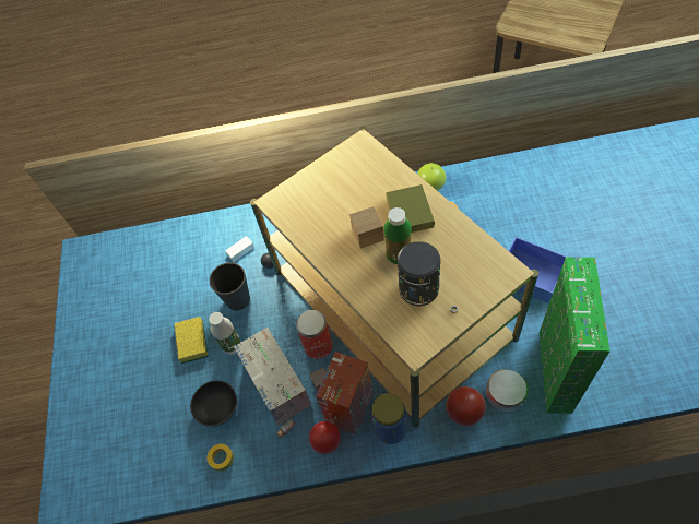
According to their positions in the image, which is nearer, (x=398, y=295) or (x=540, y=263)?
(x=398, y=295)

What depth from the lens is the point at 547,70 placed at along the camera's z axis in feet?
5.313

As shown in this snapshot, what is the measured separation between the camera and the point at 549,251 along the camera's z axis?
150.2 centimetres

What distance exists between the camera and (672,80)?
1725mm

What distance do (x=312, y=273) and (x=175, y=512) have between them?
1.852ft

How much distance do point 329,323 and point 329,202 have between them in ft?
1.009

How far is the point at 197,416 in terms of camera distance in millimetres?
1399

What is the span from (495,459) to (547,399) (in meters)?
0.956

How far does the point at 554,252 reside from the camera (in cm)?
149.6

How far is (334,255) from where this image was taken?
126.3cm

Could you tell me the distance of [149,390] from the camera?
1.464 metres

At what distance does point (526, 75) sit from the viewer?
162.3cm

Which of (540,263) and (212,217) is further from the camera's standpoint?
(212,217)

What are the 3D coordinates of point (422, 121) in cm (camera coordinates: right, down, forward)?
(19.0, -36.7, 169.7)

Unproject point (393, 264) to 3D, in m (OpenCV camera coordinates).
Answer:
(0.085, 0.005, 1.240)

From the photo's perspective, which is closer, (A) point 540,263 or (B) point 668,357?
(B) point 668,357

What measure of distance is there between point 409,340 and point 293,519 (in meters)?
1.279
